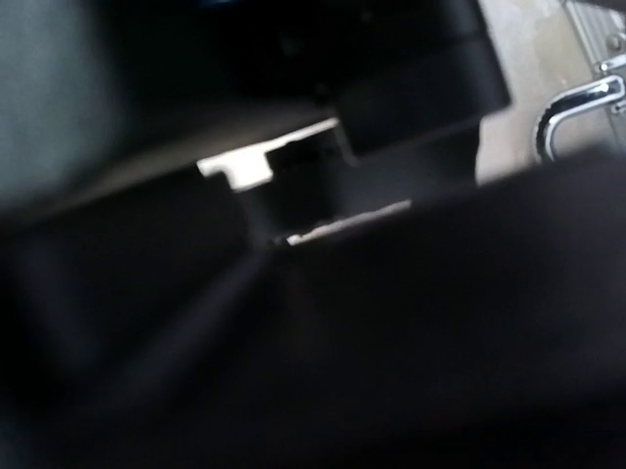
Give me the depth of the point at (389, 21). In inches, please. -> approx. 2.0 in
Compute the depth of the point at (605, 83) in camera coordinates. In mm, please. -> approx. 150 mm
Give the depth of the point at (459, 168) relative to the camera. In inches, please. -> approx. 3.9 in
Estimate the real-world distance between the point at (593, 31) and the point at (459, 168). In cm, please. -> approx. 11.8 cm
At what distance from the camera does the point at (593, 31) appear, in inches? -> approx. 6.5 in
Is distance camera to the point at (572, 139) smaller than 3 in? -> no
